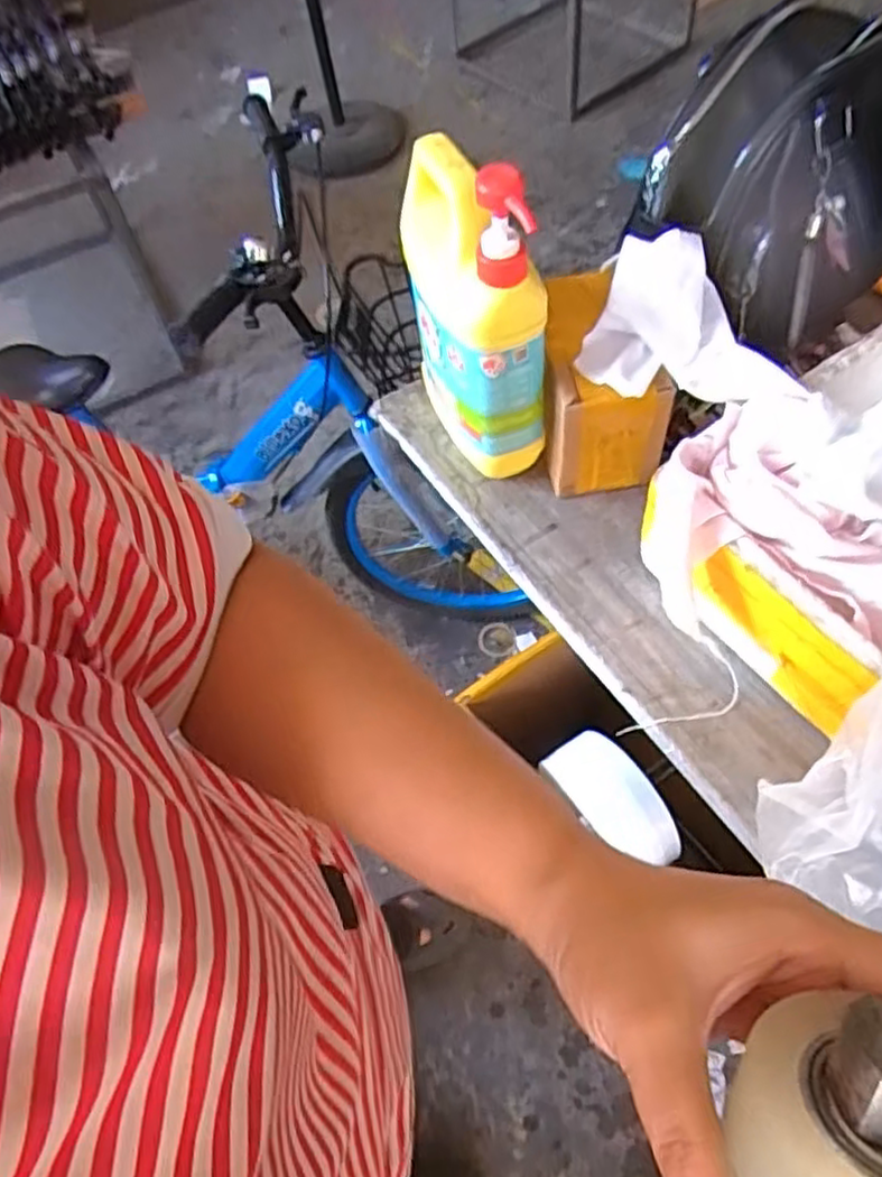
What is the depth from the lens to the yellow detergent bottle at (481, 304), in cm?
58.1
